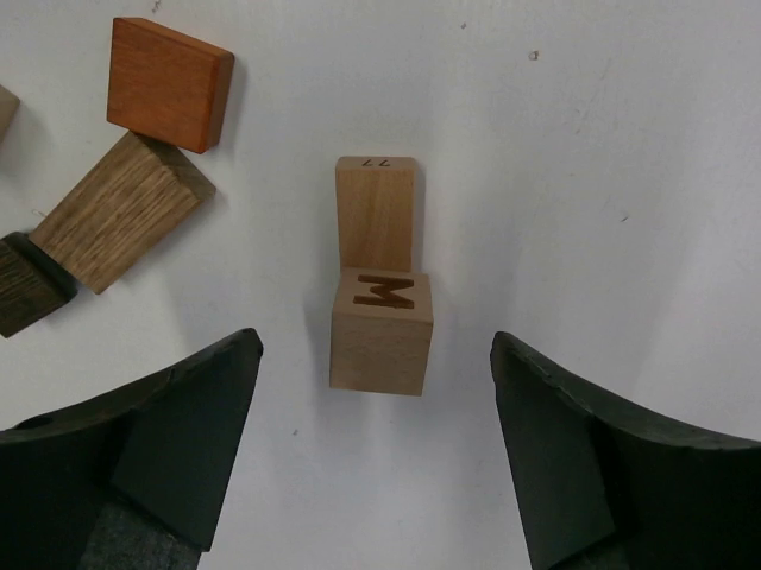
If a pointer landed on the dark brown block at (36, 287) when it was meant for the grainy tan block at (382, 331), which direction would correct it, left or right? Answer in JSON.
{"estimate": "right"}
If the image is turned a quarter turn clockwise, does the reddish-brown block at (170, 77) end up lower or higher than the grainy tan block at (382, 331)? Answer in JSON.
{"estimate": "higher"}
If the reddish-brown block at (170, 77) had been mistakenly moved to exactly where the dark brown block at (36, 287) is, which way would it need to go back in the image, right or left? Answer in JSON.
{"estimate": "right"}
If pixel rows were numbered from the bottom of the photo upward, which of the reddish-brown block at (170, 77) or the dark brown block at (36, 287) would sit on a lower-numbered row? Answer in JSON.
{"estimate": "the dark brown block"}
